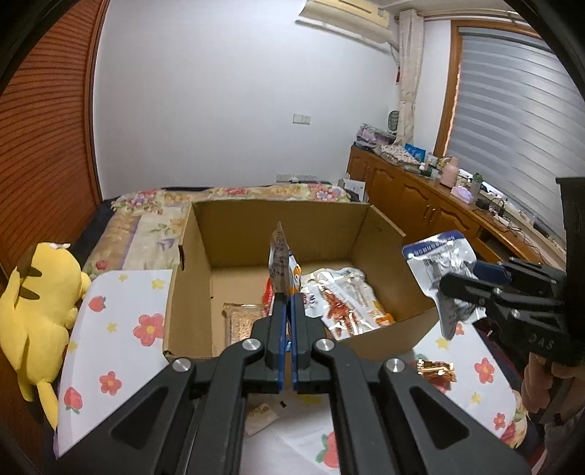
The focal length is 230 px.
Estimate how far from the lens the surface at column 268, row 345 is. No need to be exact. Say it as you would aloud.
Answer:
Eight centimetres.
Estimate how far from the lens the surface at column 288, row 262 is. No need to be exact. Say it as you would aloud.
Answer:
Twelve centimetres.
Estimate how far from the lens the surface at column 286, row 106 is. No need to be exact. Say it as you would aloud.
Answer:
One hundred seventy-five centimetres.
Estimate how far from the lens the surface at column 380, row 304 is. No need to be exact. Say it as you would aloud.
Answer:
Thirty-five centimetres.
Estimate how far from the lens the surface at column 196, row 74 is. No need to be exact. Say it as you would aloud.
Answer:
One hundred thirty-three centimetres.
